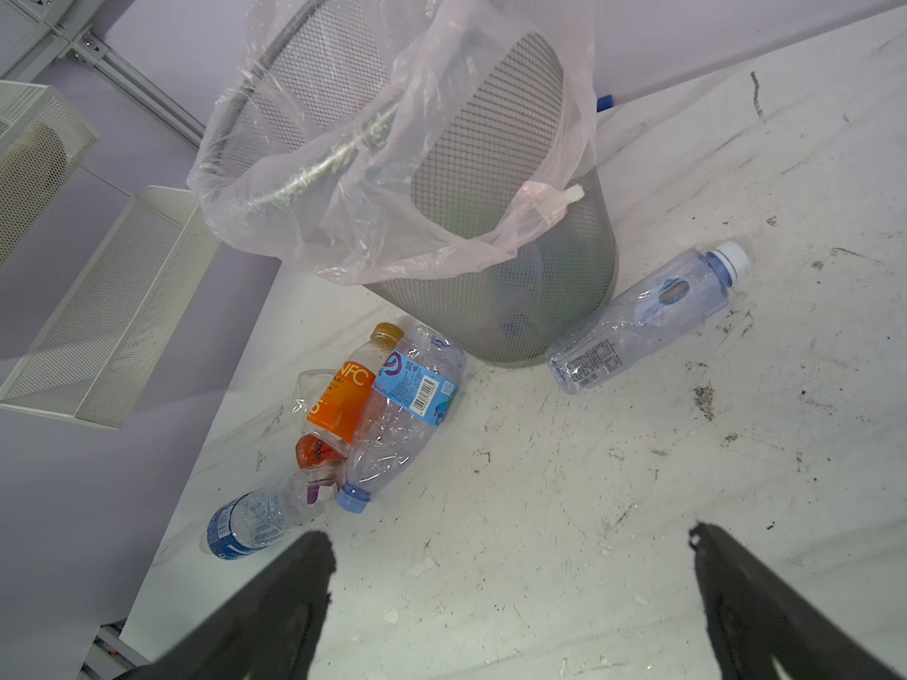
Q: Let me know the length of the bottle at (681, 293). [centimeters]
A: Roughly 18 cm.
